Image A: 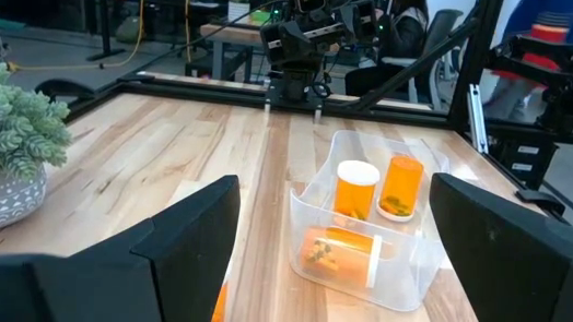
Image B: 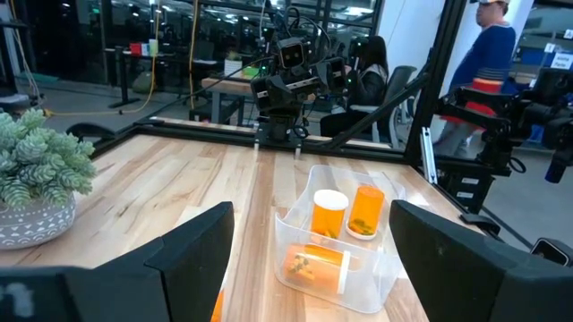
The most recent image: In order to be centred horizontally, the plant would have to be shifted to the right.
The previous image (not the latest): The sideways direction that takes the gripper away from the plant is right.
